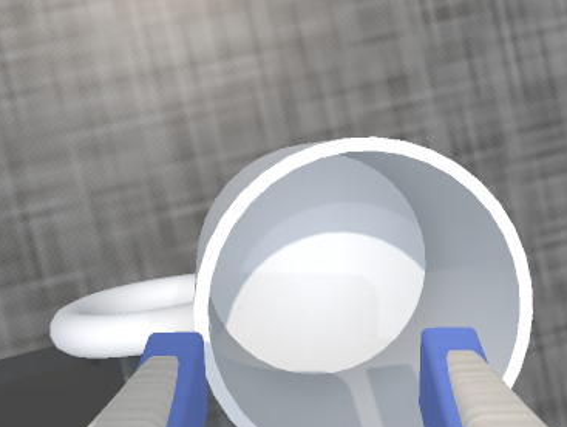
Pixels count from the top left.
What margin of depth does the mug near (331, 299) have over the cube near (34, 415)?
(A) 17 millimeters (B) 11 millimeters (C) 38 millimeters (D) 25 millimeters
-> (C)
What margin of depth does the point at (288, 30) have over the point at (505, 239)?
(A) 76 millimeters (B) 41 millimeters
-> (A)
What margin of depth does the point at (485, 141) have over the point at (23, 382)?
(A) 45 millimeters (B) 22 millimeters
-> (A)
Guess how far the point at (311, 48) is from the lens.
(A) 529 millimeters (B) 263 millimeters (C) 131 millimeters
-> (B)
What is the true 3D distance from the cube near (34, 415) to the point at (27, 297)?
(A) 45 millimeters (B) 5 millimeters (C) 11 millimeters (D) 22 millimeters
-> (A)
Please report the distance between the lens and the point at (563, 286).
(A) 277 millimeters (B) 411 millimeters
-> (A)
